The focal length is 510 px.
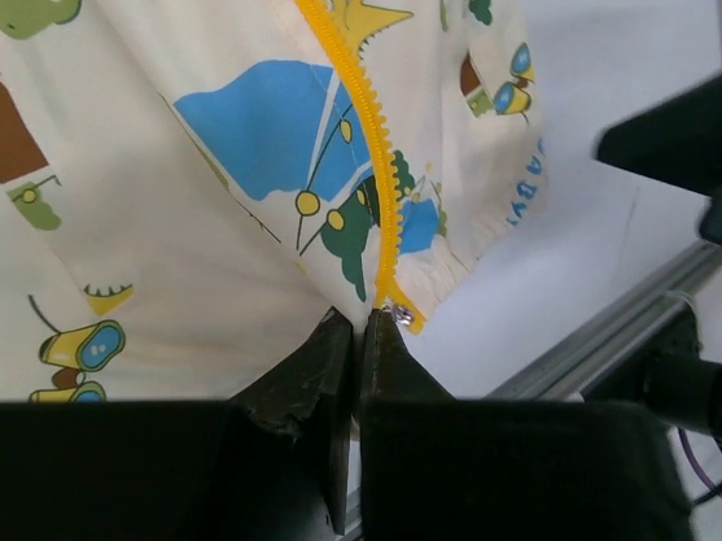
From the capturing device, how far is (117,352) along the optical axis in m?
0.198

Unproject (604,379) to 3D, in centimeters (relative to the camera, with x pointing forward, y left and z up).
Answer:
(41.3, -20.2, -9.0)

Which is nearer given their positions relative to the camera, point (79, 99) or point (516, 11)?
point (79, 99)

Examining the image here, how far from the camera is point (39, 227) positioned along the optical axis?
0.586 feet

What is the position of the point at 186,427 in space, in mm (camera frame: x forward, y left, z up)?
(34, 11, -10)

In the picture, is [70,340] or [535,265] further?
[535,265]

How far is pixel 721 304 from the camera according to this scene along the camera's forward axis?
55.6cm

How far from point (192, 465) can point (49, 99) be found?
0.182 meters

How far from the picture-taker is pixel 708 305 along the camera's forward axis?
21.06 inches

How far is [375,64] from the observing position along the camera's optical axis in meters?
0.239

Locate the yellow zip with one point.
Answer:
[375,127]

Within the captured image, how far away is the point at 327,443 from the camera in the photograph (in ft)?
0.252

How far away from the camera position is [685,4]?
482 millimetres

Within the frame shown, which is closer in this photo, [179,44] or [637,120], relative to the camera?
[179,44]

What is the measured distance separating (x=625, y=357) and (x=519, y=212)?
0.645ft

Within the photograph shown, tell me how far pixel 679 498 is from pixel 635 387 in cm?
47.3

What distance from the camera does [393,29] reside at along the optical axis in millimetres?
239

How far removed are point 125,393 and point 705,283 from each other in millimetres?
561
